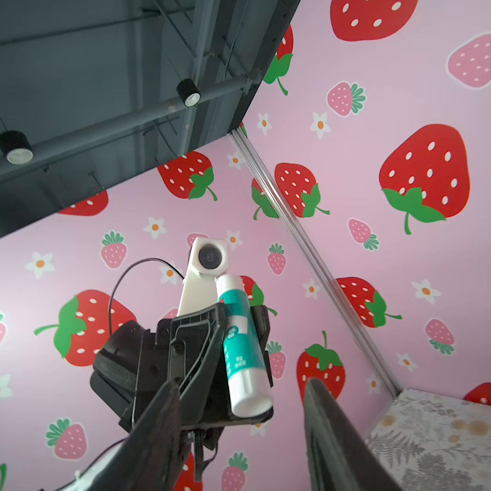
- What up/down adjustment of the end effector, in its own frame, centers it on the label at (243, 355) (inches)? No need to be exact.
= 1 down
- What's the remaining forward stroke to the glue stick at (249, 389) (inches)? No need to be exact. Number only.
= 1
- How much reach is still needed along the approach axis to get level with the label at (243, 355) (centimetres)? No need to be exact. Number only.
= 4
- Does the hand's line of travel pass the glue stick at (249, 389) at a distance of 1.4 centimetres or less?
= no
